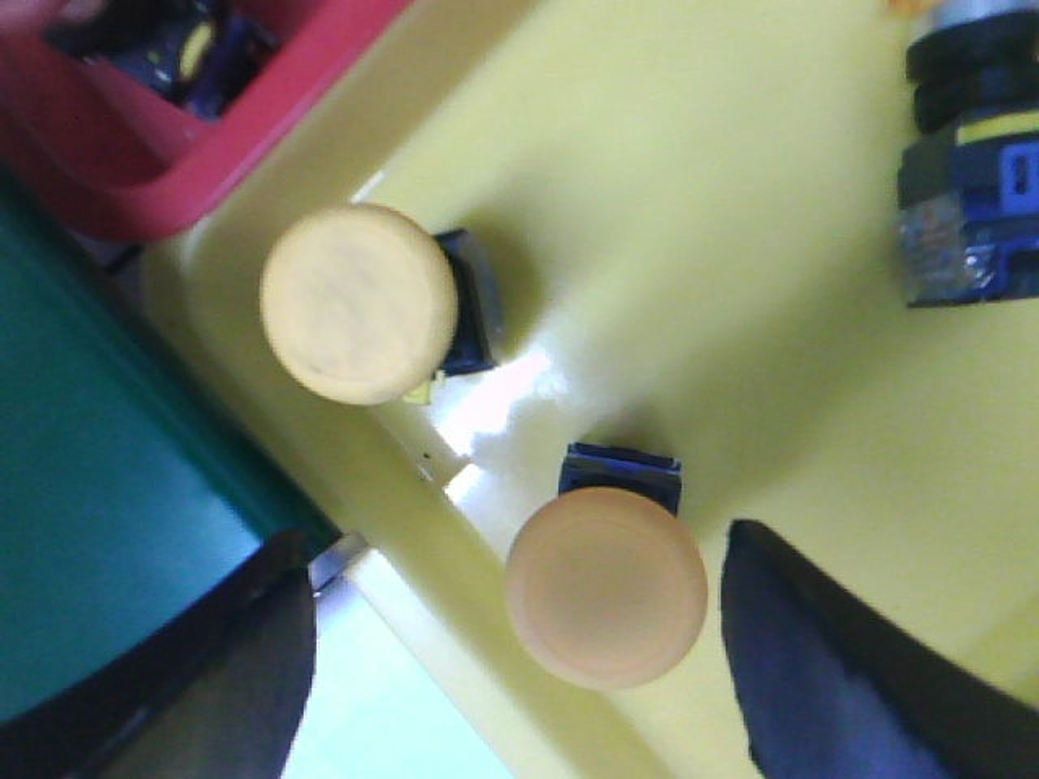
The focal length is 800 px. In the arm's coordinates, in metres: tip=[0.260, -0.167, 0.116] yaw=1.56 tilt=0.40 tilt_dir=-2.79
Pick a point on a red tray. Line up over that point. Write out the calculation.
Red tray: at (120, 163)
Going straight down, the gripper lands at: (559, 545)
Offset right in the image ≈ -0.124 m
Offset up in the image ≈ 0.094 m
Image right, in the arm's axes = (cos(yaw), sin(yaw)) = (cos(1.56), sin(1.56)) = (0.011, 1.000)
Image up, in the arm's axes = (-sin(yaw), cos(yaw)) = (-1.000, 0.011)
Move = offset right · image right + offset up · image up = -0.124 · (0.011, 1.000) + 0.094 · (-1.000, 0.011) = (-0.095, -0.123) m
Target = tip + move = (0.260, -0.167) + (-0.095, -0.123) = (0.165, -0.290) m
Distance to move = √((-0.095)² + (-0.123)²) = 0.155 m
Lined up before the move (within 0.02 m)? 0.155 ≥ 0.02, so no
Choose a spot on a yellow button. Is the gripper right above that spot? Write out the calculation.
Yellow button: at (359, 299)
Going straight down, the gripper lands at: (559, 545)
Offset right in the image ≈ -0.037 m
Offset up in the image ≈ 0.048 m
Image right, in the arm's axes = (cos(yaw), sin(yaw)) = (cos(1.56), sin(1.56)) = (0.011, 1.000)
Image up, in the arm's axes = (-sin(yaw), cos(yaw)) = (-1.000, 0.011)
Move = offset right · image right + offset up · image up = -0.037 · (0.011, 1.000) + 0.048 · (-1.000, 0.011) = (-0.048, -0.036) m
Target = tip + move = (0.260, -0.167) + (-0.048, -0.036) = (0.212, -0.203) m
Distance to move = √((-0.048)² + (-0.036)²) = 0.060 m
Lined up (within 0.02 m)? 0.060 ≥ 0.02, so no
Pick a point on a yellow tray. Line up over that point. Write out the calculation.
Yellow tray: at (669, 171)
Going straight down, the gripper lands at: (559, 545)
Offset right in the image ≈ 0.024 m
Offset up in the image ≈ 0.086 m
Image right, in the arm's axes = (cos(yaw), sin(yaw)) = (cos(1.56), sin(1.56)) = (0.011, 1.000)
Image up, in the arm's axes = (-sin(yaw), cos(yaw)) = (-1.000, 0.011)
Move = offset right · image right + offset up · image up = 0.024 · (0.011, 1.000) + 0.086 · (-1.000, 0.011) = (-0.086, 0.025) m
Target = tip + move = (0.260, -0.167) + (-0.086, 0.025) = (0.174, -0.142) m
Distance to move = √((-0.086)² + 0.025²) = 0.090 m
Lined up before the move (within 0.02 m)? 0.090 ≥ 0.02, so no
